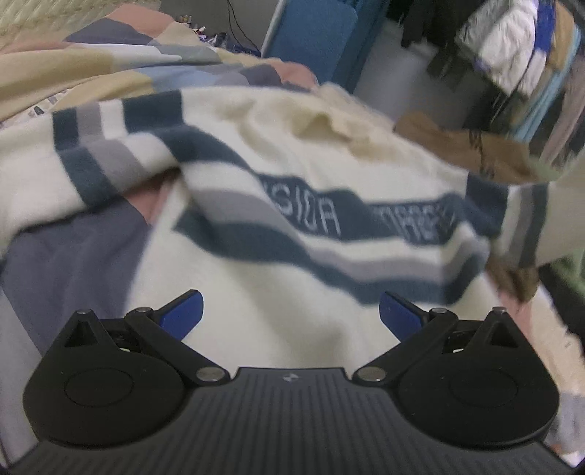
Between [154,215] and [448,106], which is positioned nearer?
[154,215]

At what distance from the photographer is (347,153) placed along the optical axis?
0.47 meters

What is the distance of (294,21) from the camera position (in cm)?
111.9

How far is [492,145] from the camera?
0.57m

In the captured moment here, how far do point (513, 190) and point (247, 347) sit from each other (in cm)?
53.3

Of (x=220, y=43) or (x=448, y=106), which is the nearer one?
(x=220, y=43)

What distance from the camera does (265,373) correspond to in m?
0.06

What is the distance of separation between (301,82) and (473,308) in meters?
0.69

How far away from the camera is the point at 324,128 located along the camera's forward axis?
18.25 inches

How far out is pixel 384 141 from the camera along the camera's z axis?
46.5 cm

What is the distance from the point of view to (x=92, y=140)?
260 mm

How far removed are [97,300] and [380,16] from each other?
2325 mm

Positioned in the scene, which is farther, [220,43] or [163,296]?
[220,43]

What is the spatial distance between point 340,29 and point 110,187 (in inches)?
55.67

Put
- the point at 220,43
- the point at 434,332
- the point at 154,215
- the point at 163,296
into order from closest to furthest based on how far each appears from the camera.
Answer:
the point at 434,332 → the point at 163,296 → the point at 154,215 → the point at 220,43

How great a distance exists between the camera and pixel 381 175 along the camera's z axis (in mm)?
433

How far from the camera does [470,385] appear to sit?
0.05m

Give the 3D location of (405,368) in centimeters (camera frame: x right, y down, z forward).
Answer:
(3.0, 3.6, 6.4)

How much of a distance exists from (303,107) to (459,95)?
2.06 meters

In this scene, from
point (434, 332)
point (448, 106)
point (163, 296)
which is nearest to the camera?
point (434, 332)

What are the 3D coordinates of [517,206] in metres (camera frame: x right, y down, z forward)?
(0.427, -0.055, 0.390)

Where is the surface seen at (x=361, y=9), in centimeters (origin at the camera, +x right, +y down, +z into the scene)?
(52.3, -169.5, 150.1)

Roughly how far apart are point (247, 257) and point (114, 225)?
0.14 m
